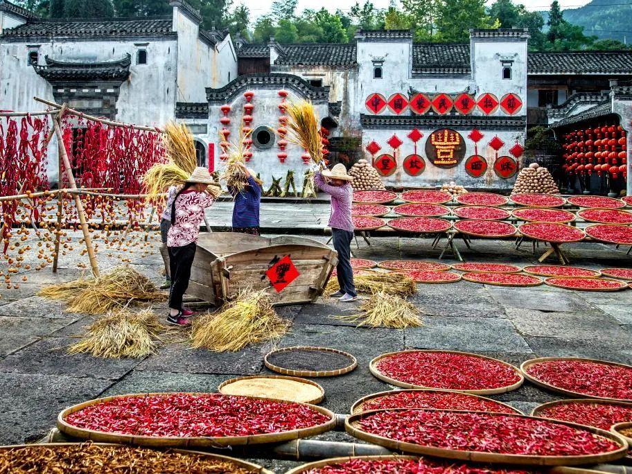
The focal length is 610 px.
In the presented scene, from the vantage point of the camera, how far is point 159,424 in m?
2.92

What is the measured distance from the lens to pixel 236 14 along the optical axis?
48.0 metres

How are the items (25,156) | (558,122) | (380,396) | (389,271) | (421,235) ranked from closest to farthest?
(380,396)
(25,156)
(389,271)
(421,235)
(558,122)

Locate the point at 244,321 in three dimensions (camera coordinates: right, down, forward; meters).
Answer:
(-0.63, 0.76, 5.46)

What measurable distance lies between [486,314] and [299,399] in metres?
3.43

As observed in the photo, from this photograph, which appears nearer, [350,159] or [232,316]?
[232,316]

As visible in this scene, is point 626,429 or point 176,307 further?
point 176,307

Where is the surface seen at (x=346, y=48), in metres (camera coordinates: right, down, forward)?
(1.55, -9.66, 31.52)

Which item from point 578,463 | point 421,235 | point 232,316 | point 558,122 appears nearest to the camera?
point 578,463

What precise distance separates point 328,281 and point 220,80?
88.0 ft

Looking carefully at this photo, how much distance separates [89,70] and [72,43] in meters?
2.14

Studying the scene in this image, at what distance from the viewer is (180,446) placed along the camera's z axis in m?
2.63

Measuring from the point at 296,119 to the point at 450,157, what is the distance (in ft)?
60.5

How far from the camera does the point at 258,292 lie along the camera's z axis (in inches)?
244

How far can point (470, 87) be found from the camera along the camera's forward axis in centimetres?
2825

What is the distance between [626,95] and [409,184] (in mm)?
8989

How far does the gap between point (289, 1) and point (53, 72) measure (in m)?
32.7

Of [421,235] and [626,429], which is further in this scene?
[421,235]

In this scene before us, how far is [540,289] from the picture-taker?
27.3 feet

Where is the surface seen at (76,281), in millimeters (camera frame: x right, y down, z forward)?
(-2873, 528, 7330)

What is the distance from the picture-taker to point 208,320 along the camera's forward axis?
5.65 m

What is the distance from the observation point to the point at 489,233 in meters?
10.6

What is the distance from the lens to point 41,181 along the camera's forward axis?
23.7 feet
